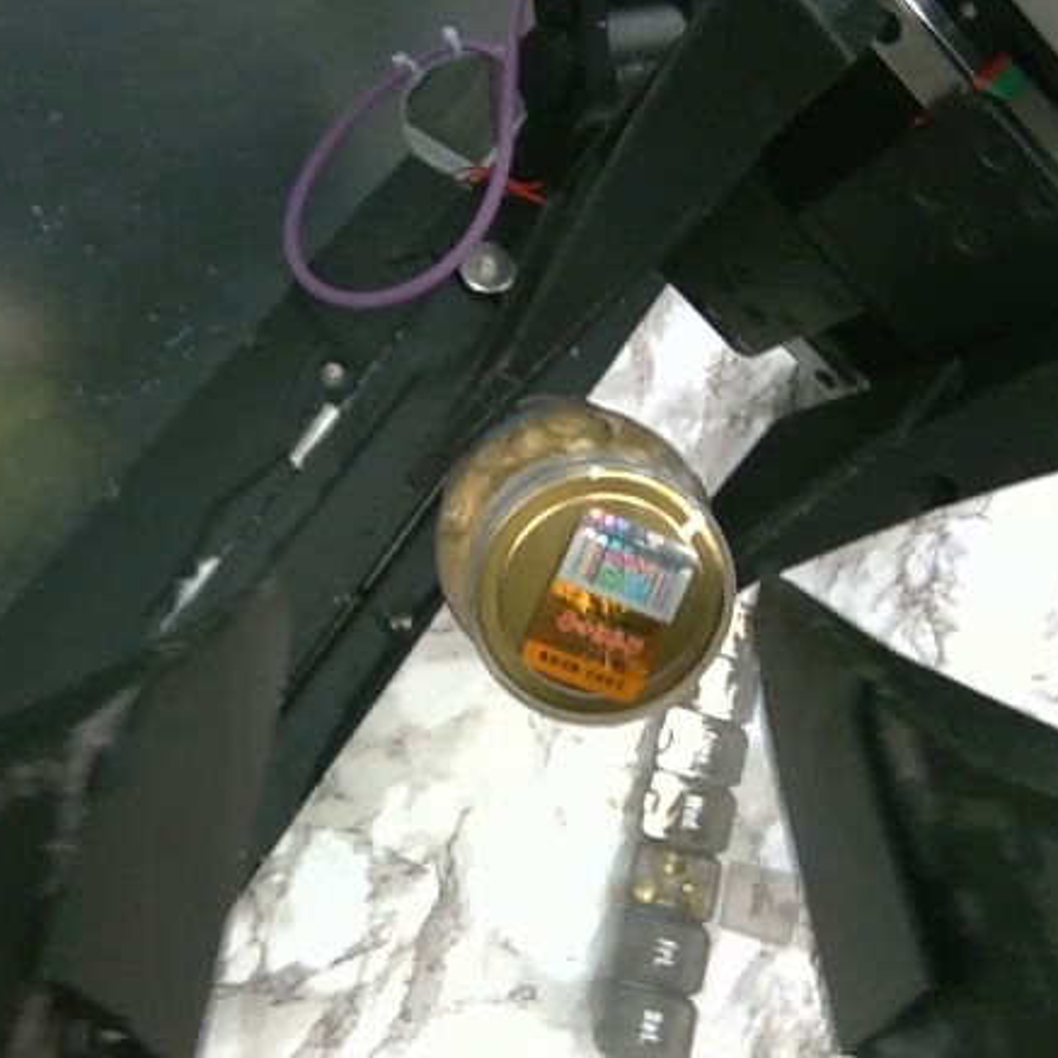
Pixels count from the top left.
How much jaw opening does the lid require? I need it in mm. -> approx. 37 mm
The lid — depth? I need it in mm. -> approx. 135 mm
